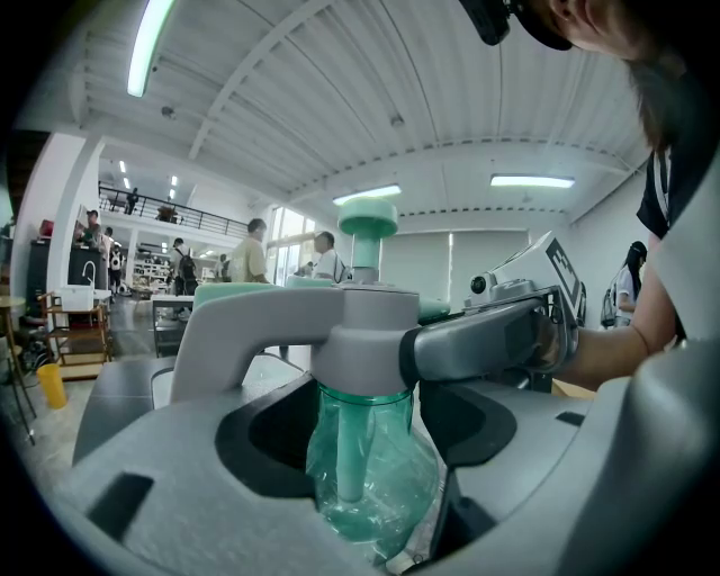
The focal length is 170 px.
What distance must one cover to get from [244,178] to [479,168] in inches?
144.11

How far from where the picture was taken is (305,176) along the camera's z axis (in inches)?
98.50

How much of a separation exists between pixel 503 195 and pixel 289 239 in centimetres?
602.4

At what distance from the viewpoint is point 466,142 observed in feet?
4.90

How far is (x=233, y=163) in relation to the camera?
1948mm

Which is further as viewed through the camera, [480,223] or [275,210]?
[275,210]

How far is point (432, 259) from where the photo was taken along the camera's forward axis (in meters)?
3.81

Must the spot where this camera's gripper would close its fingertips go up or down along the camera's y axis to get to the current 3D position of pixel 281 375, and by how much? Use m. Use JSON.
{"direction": "down", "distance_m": 0.245}

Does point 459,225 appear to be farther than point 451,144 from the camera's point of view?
Yes

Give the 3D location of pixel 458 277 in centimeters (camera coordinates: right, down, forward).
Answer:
(210.1, -22.7, 354.3)

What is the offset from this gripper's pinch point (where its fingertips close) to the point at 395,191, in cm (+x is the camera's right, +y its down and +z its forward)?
(44.4, -148.5, 221.0)

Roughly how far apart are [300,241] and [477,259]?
5060 millimetres

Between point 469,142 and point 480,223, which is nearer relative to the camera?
point 469,142

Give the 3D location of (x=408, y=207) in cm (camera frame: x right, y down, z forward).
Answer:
(95.7, -175.0, 345.1)

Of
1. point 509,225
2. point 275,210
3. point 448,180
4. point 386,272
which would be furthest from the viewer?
point 275,210

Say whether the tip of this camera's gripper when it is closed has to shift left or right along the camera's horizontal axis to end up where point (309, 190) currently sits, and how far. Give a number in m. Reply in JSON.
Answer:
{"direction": "left", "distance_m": 0.998}

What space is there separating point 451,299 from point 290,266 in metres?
4.98

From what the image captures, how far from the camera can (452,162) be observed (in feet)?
6.17

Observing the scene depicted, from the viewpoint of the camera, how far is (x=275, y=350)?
26.64 inches

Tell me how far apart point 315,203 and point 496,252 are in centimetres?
416.2

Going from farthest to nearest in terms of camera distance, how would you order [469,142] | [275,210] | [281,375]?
[275,210], [469,142], [281,375]

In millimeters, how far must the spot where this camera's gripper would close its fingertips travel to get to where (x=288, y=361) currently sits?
613

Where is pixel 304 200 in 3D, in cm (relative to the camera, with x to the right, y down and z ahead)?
(-132.7, -189.3, 335.1)

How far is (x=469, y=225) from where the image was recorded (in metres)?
3.26

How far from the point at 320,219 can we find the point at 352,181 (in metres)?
1.56

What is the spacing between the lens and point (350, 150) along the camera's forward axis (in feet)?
6.27

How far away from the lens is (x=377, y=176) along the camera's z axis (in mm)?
2426
